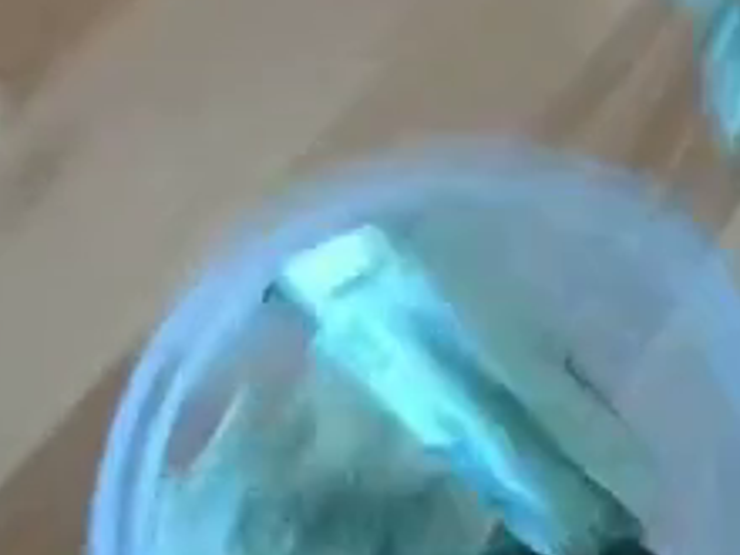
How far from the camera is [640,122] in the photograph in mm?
265

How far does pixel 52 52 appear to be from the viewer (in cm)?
22.2

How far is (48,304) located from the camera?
0.210m

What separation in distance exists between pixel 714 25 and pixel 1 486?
0.200m

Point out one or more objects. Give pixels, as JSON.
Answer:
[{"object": "sachet", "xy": [539, 506]}]

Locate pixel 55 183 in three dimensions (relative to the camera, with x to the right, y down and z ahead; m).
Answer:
(-0.058, -0.017, 0.216)

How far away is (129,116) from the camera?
22.4 centimetres

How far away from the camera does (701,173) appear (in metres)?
0.268

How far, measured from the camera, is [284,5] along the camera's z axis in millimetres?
241

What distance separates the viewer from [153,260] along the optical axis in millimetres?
218

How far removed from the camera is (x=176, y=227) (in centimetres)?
22.1

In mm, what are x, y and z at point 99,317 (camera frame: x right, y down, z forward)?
(-50, 8, 212)
